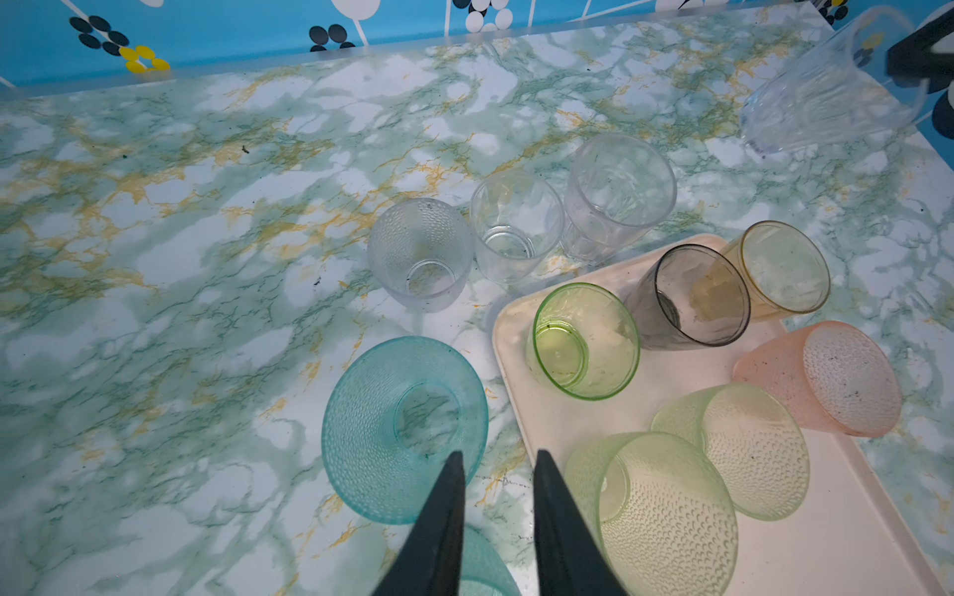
If the gripper must move toward the teal dimpled tumbler at pixel column 405, row 412, should it shift left or right in the camera image?
left
If the camera image were mistakenly flipped horizontally, would the teal dimpled tumbler at pixel column 405, row 412 appear to the right or left of the gripper?
right
